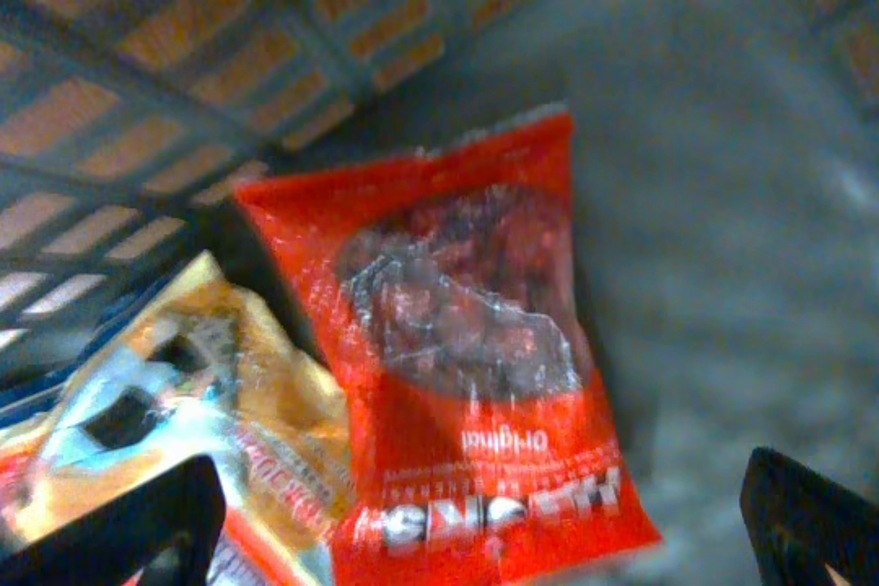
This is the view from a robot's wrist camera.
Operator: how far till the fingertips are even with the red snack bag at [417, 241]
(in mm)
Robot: 96
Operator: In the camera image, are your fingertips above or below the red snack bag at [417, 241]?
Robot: below
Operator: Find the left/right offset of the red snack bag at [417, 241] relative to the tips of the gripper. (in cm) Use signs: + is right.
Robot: -2.3
